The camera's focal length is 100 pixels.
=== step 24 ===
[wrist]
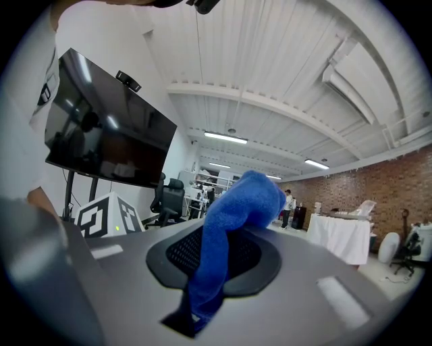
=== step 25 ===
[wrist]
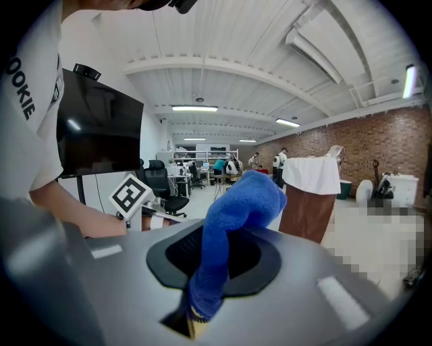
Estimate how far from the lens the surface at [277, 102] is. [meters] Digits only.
2.53
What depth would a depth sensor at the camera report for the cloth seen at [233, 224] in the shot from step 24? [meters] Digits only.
0.07
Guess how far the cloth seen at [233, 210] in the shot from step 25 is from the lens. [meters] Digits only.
0.07
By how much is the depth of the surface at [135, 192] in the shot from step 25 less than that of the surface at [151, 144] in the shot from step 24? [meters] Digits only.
0.67
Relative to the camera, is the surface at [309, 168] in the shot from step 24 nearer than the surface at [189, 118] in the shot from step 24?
No
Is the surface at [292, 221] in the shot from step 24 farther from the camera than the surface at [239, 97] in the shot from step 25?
Yes
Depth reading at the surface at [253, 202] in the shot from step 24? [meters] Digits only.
0.07
